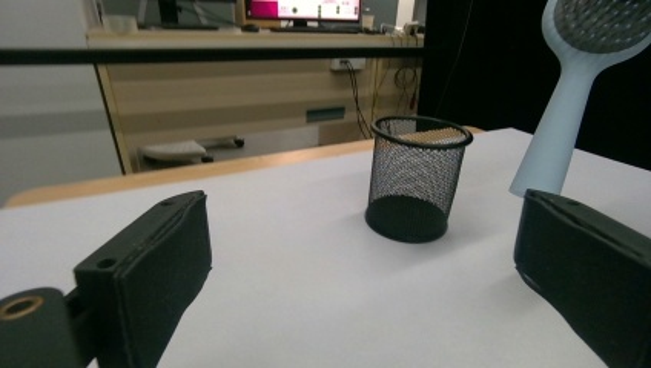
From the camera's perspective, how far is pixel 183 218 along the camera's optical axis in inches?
3.21

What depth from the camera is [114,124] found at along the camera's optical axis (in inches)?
48.22

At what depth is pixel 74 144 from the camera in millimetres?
1171

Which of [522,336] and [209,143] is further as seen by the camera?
[209,143]

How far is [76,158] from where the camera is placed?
118.8cm

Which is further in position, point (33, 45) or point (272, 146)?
point (272, 146)

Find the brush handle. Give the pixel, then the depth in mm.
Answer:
(553, 144), 223 mm

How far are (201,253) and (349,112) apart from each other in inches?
64.06

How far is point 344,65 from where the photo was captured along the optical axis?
1.53m

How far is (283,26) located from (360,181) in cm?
151.7

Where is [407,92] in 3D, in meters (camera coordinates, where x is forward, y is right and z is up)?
(1.757, 0.431, 0.483)

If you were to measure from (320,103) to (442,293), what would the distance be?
1.42 metres

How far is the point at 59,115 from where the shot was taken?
1117 mm

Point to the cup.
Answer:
(415, 180)

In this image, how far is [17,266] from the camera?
26.1 cm

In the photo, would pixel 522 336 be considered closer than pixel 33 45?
Yes

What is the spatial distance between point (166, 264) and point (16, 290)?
25.8cm

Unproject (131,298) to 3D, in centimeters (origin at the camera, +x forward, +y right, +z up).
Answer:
(6.0, -3.6, -2.1)

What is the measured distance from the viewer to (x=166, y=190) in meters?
0.38
